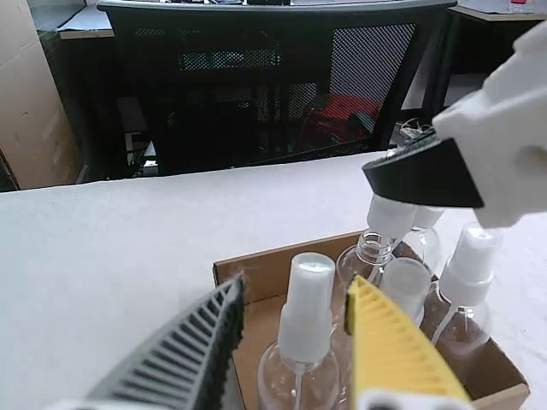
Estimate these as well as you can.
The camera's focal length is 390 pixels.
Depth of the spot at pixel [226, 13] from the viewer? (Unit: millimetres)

606 mm

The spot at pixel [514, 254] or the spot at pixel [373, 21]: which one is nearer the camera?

the spot at pixel [514, 254]

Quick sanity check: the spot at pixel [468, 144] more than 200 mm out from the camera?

no

